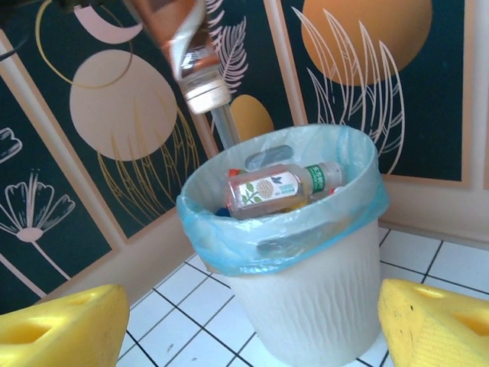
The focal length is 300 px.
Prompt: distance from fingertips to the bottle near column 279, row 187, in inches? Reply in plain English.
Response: Close to 11.9 inches.

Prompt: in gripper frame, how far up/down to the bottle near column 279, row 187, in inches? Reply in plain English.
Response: The gripper should go 4.0 inches down.

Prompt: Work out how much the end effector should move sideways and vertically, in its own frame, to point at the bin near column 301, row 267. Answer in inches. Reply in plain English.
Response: It's 2.3 inches right and 6.0 inches down.

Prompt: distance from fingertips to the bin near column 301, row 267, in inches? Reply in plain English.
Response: Close to 9.8 inches.

